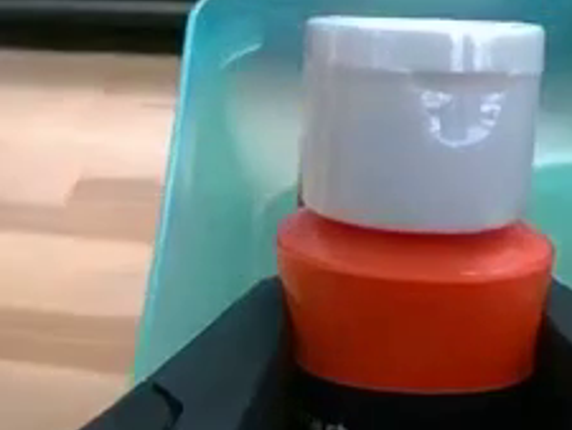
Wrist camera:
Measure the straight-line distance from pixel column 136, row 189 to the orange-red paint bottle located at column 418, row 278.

approx. 19.5cm

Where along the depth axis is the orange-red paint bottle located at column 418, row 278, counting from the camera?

approx. 8.4cm

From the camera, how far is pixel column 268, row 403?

approx. 8.2cm

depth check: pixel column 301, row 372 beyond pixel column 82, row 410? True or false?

false

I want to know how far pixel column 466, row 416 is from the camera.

approx. 8.7cm

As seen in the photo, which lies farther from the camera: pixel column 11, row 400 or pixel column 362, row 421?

pixel column 11, row 400

